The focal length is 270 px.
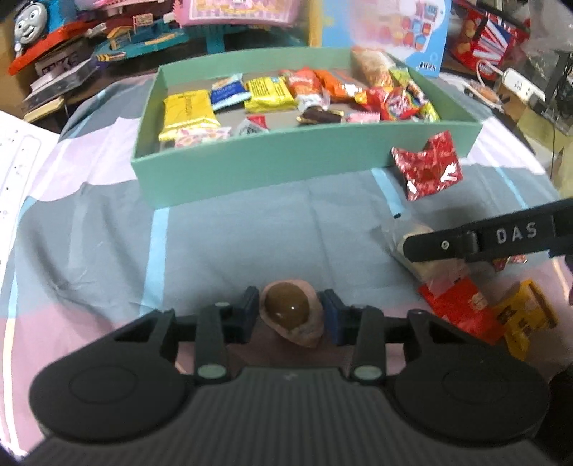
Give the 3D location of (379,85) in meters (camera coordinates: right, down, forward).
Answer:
(0.133, -0.216, 0.335)

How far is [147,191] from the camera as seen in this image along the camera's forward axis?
0.20 metres

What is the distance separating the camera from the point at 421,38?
411 millimetres

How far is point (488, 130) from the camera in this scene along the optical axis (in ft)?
1.13

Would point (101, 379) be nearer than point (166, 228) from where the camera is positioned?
Yes

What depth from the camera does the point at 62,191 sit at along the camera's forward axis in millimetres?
228

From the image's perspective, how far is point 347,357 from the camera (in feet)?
0.51

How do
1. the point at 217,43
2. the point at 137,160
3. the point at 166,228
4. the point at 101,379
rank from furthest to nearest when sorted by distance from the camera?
the point at 217,43 → the point at 166,228 → the point at 137,160 → the point at 101,379

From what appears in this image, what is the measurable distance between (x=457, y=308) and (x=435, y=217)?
0.10m

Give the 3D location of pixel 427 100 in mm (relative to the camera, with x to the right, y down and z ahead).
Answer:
(190, -179, 298)

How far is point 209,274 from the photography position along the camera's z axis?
0.607 feet

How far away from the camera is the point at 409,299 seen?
0.18 m

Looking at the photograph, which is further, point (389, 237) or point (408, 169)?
point (408, 169)

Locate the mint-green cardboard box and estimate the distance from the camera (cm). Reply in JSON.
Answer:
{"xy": [272, 167], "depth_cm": 21.9}

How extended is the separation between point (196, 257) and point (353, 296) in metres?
0.12

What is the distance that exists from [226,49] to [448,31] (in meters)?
0.76

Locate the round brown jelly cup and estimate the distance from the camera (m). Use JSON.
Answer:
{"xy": [288, 310], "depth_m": 0.150}

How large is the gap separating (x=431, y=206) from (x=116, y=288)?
286mm

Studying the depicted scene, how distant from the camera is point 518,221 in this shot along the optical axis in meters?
0.08
